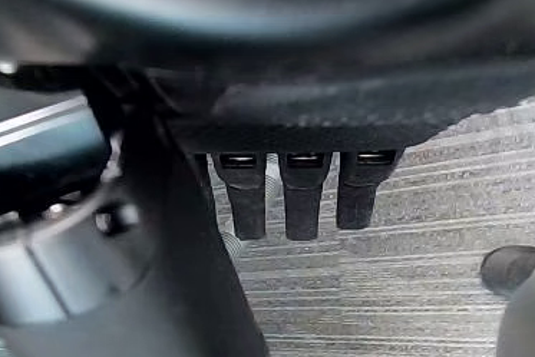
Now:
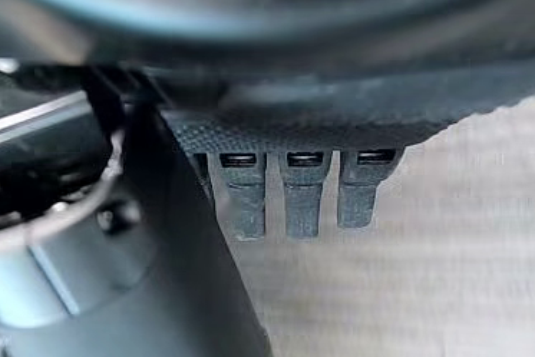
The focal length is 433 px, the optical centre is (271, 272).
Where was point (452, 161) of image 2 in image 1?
[503, 156]
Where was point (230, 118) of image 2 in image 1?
on the gripper
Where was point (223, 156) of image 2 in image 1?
on the gripper
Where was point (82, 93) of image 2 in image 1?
on the gripper
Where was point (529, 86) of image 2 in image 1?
on the gripper
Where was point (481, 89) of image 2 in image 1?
on the gripper
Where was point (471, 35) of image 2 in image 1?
on the gripper
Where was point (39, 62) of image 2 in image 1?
on the gripper
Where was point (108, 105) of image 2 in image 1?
on the gripper
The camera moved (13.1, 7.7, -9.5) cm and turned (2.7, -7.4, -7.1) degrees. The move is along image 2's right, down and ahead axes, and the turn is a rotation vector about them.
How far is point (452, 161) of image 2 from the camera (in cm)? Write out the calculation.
In image 1: (503, 156)
Lens distortion: small
Corrected for the turn = (503, 156) rotated by (-2.7, 7.4, 7.1) degrees = (590, 204)
Parallax in x = 590 - 452 = 138 px
Pixels from centre = 590 - 271 = 319 px
Depth = (focal length * move right - pixels from centre * move ahead) / parallax = (433 * 13.1 - 319 * (-9.5)) / 138 = (5672.3 - (-3030.5)) / 138 = 8702.8 / 138 = 63.1 cm
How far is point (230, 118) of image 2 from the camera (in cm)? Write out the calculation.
In image 1: it moves with the camera, so can't triangulate
Depth by eye ≈ 7.0 cm
